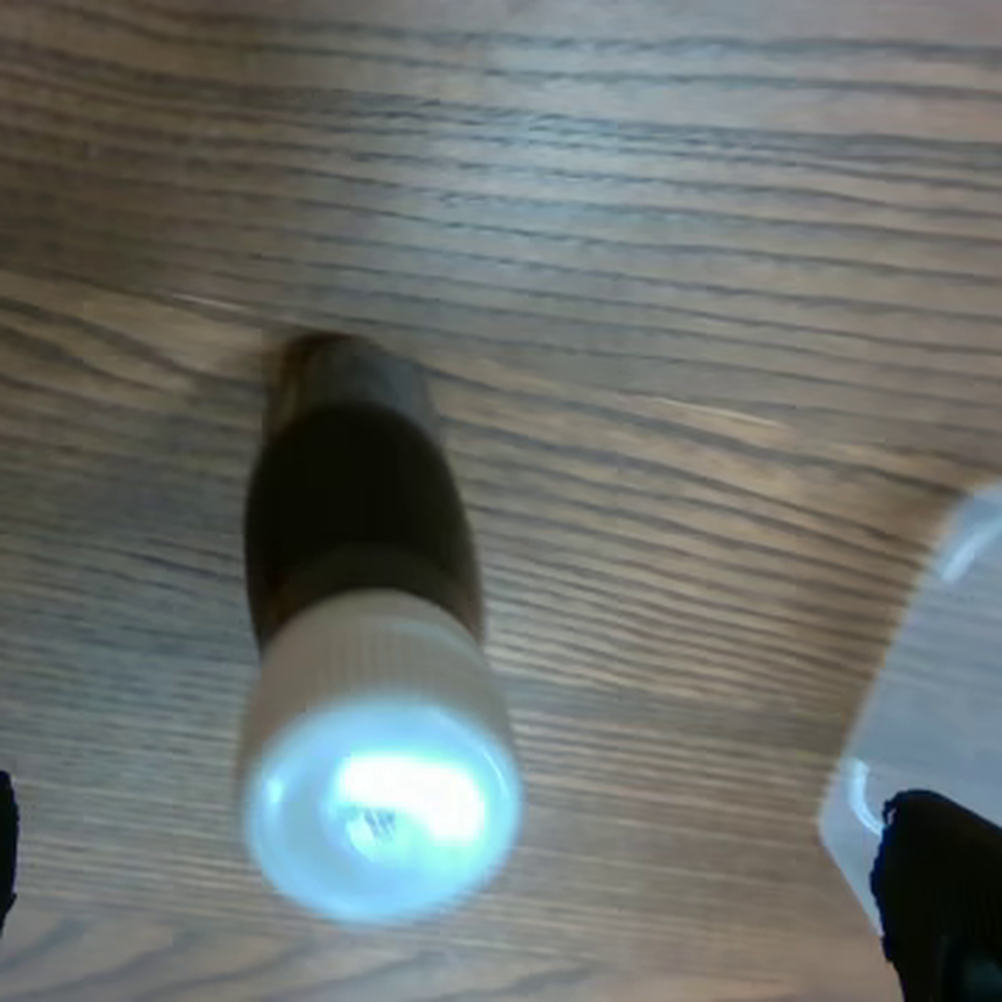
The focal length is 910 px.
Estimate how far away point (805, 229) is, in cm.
18.4
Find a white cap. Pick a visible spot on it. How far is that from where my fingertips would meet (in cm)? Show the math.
Where the fingertips would meet: at (434, 823), depth ≈ 9.5 cm
White cap: at (379, 769), depth ≈ 8.7 cm
Ahead = object depth − fingertip depth = 8.7 − 9.5 = -0.8 cm
Right of the fingertips ≈ -0.5 cm
Down from the fingertips ≈ -0.8 cm
Straight-line distance = √(ahead² + right² + down²) = √((-0.8)² + (-0.5)² + (-0.8)²) = 1.2 cm
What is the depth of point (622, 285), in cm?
18.4
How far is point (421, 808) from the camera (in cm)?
8.9
